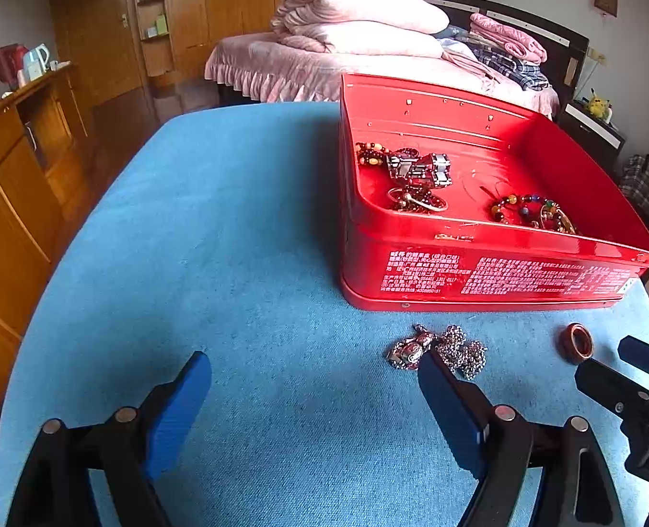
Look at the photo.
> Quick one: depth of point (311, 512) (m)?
0.090
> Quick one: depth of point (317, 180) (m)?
0.233
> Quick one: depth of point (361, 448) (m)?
0.110
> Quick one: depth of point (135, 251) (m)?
0.181
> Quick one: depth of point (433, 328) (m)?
0.150
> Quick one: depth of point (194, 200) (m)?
0.217
